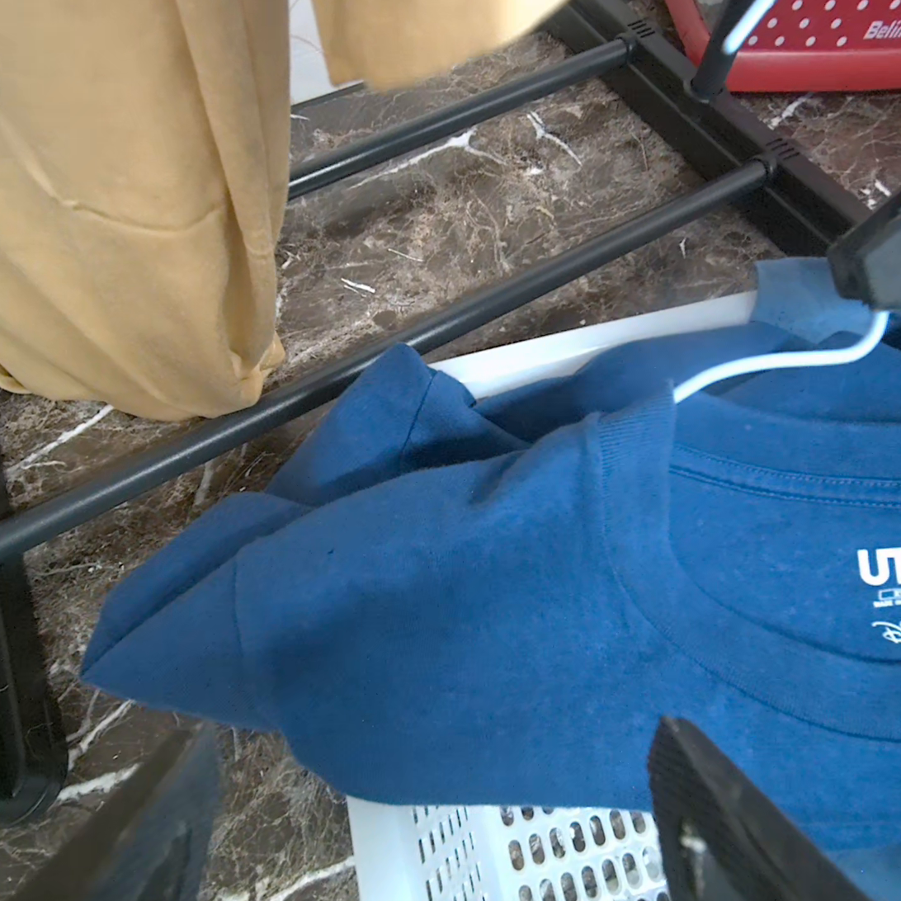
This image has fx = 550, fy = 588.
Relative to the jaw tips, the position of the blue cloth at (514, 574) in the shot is higher.
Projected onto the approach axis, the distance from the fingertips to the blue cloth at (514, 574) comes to 7.3cm.
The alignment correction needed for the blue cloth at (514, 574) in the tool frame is 2.5cm right and 2.5cm down.
